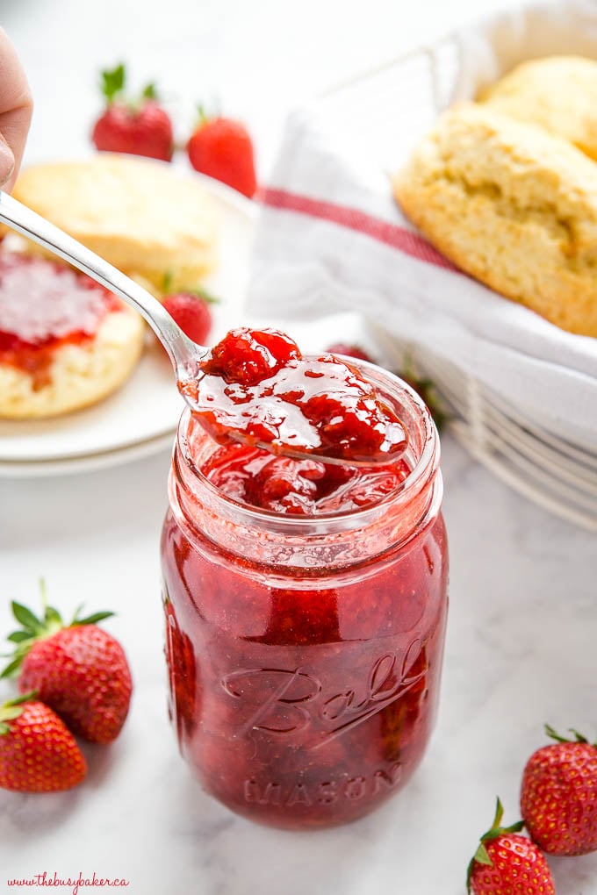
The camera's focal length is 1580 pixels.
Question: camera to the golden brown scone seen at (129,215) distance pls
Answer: That's 0.521 m.

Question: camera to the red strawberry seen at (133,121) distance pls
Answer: That's 0.573 m.

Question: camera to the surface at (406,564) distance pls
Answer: That's 0.358 m.

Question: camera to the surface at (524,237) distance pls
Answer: That's 0.426 m.

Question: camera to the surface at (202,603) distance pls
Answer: That's 0.360 m.

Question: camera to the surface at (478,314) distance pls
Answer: That's 0.429 m.

